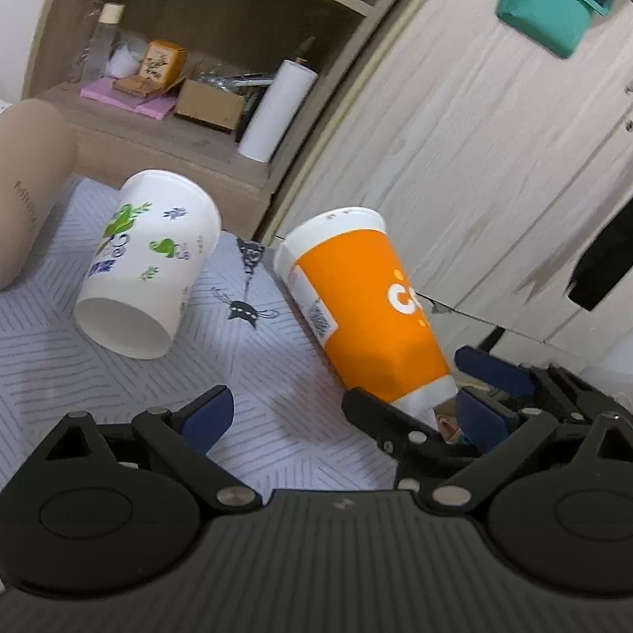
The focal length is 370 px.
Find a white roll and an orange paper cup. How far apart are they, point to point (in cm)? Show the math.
White roll: pixel (276, 108), depth: about 51.8 cm
Orange paper cup: pixel (371, 300), depth: about 21.6 cm
Difference in the image plane: about 33.1 cm
Depth difference = 51.8 - 21.6 = 30.2 cm
Total distance = sqrt(difference in the image plane^2 + depth difference^2) = sqrt(33.1^2 + 30.2^2) = 44.8 cm
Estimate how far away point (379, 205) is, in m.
0.530
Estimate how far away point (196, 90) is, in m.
0.514
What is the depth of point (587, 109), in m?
0.417
